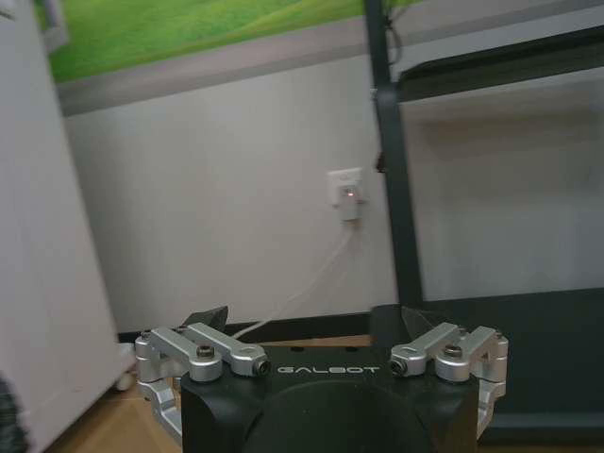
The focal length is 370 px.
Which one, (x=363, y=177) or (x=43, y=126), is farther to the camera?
(x=363, y=177)

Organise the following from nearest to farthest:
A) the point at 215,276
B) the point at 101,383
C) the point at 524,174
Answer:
the point at 101,383, the point at 524,174, the point at 215,276

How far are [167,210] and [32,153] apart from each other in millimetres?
356

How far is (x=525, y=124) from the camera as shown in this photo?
831 mm

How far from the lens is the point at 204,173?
0.954 metres

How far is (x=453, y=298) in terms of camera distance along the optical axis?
92.6 centimetres

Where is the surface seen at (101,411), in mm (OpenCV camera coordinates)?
(-429, 401, 802)

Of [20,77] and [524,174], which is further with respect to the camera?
[524,174]

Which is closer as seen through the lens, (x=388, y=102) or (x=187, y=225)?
(x=388, y=102)

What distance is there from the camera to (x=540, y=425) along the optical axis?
0.481 metres

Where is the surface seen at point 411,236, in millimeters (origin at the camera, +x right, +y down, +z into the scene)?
(195, 12, 627)

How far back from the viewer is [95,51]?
92.8cm

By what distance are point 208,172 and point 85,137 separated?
1.145ft

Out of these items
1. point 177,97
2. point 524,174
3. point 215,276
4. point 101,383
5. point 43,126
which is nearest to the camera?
point 43,126

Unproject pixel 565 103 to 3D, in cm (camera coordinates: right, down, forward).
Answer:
(59.6, -28.0, 81.2)

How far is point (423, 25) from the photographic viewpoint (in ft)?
2.694

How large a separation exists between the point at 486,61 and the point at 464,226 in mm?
437

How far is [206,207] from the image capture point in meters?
0.972

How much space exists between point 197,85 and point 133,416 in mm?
771

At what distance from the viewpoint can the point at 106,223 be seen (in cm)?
101.8

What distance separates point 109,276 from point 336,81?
81.2cm

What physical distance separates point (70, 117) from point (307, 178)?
2.130ft

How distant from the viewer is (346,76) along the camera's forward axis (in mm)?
862
